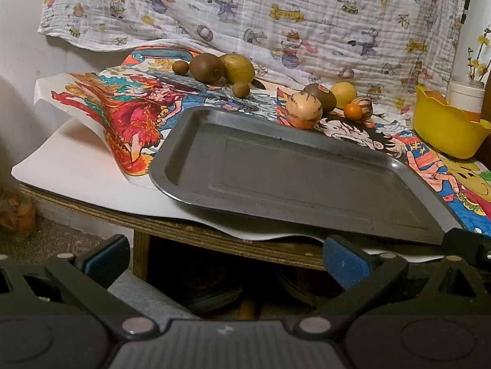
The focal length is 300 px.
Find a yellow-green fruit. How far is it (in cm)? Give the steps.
Location: (238, 67)
Endpoints: (224, 72), (252, 64)
Size in the image = √((252 − 224)² + (72 − 64)²) = 29 px
Real size ≈ 5.2 cm
Depth = focal length × real size / size in the image = 300 × 5.2 / 29 = 53.8 cm
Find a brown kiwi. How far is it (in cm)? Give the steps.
Location: (206, 67)
Endpoints: (199, 81), (214, 54)
Size in the image = √((214 − 199)² + (81 − 54)²) = 31 px
Real size ≈ 5.3 cm
Depth = focal length × real size / size in the image = 300 × 5.3 / 31 = 51.3 cm
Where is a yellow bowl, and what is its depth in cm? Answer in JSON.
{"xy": [446, 128], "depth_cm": 47.7}
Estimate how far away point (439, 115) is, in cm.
48.0
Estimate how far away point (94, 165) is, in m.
0.23
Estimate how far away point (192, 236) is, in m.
0.21
